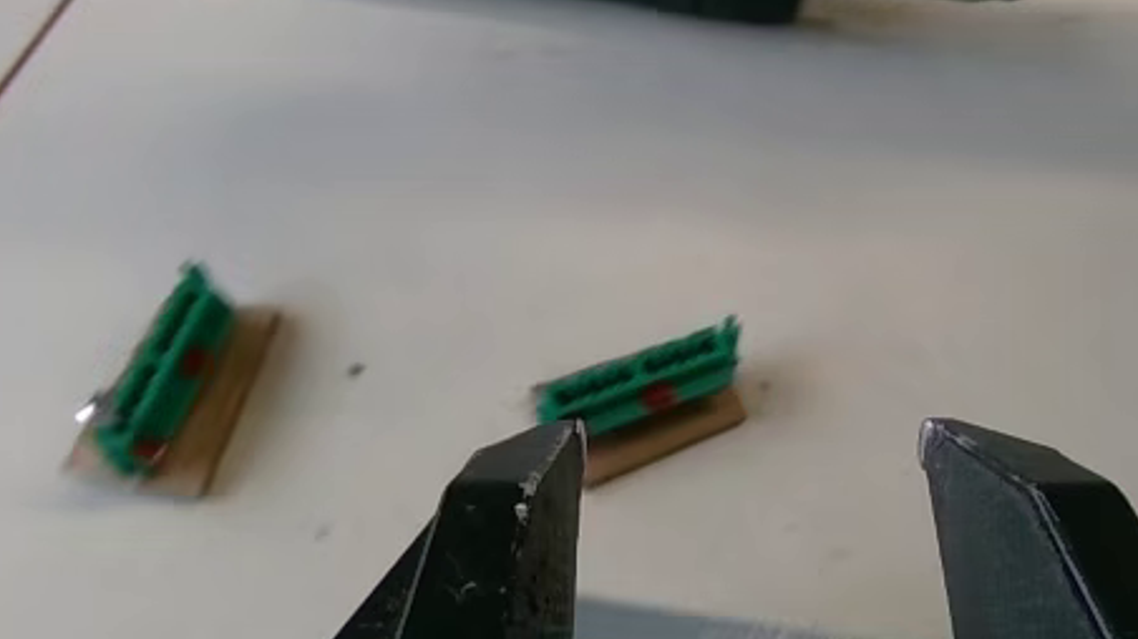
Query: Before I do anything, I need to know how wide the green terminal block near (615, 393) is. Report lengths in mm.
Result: Around 13mm across.
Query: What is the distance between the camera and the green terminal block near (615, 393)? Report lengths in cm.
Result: I'd estimate 21.5cm.
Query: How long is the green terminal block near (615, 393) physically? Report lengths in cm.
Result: Roughly 4.6cm at its longest.
